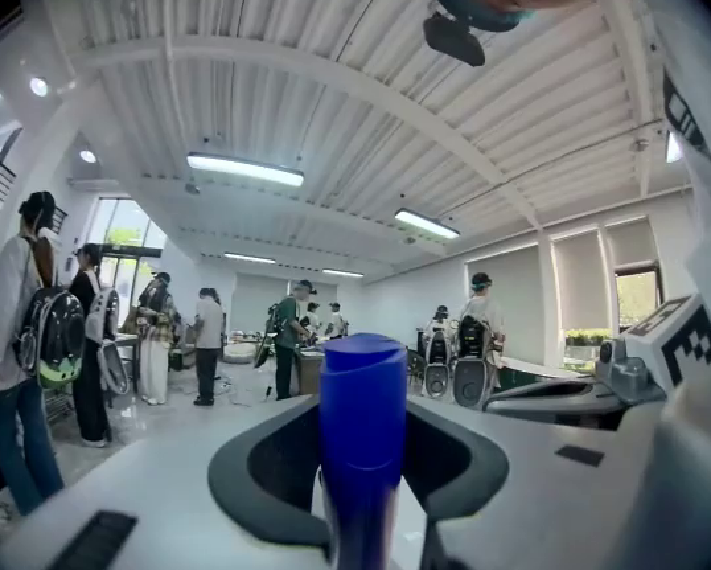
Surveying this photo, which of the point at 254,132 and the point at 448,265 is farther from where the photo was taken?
the point at 448,265

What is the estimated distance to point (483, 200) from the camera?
98.15 inches

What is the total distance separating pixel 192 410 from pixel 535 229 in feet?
18.38

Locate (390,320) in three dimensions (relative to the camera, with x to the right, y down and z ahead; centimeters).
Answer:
(108.8, 110.6, 604.1)

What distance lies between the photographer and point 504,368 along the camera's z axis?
245.5cm

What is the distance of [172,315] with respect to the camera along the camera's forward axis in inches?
77.32

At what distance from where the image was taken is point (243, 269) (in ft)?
16.26

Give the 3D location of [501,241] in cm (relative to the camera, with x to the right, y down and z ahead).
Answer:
(279.4, -87.0, 329.5)

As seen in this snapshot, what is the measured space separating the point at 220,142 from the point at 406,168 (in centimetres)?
209.0

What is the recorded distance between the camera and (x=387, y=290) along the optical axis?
6.30m

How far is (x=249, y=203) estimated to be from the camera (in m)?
2.58

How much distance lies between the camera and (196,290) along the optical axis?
4.59 meters

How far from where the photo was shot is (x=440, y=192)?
8.146 ft

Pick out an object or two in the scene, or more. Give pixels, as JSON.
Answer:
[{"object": "bottle", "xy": [362, 463]}]

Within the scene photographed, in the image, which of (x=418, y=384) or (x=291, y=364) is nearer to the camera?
(x=291, y=364)

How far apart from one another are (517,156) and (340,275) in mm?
5036

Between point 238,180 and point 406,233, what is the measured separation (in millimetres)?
2895

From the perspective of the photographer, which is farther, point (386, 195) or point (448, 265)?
point (448, 265)
